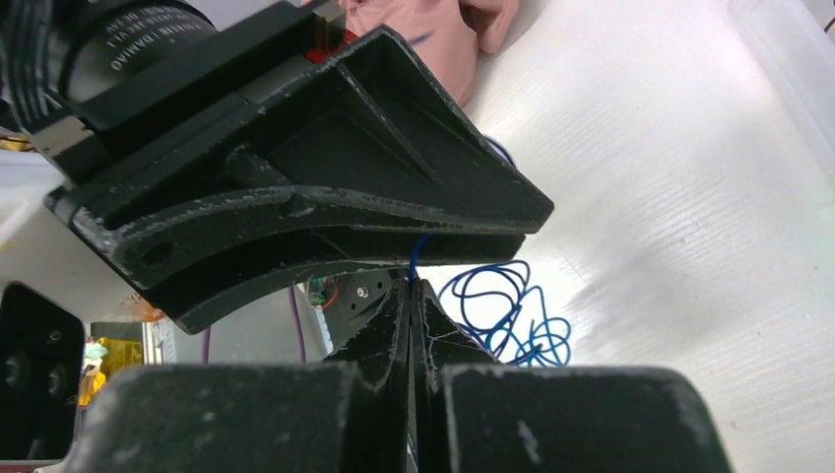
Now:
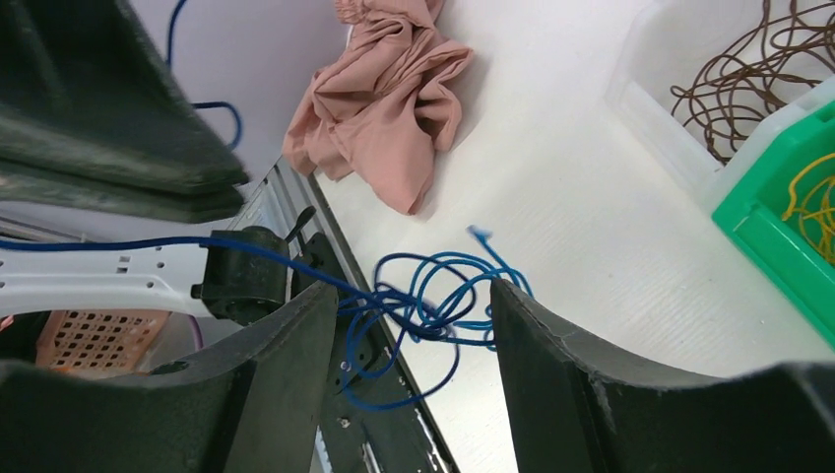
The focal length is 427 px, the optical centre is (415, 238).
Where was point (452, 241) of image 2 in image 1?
hidden
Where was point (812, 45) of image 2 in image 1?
out of view
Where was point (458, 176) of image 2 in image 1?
[505, 88]
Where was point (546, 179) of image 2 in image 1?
[619, 107]
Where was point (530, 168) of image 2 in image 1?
[599, 89]
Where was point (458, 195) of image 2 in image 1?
[503, 113]
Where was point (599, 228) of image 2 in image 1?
[678, 180]
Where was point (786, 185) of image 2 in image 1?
out of view
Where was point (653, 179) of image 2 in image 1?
[766, 127]
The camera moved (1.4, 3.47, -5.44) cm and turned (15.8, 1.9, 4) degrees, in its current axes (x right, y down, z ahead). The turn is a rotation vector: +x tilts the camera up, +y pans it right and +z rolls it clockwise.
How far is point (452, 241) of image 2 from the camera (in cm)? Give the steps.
Match in image 1: hidden, so can't triangulate
Depth by eye ≈ 41.0 cm
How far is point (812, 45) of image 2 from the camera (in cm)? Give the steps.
Match in image 1: out of view, so can't triangulate
Depth by eye ≈ 26.3 cm
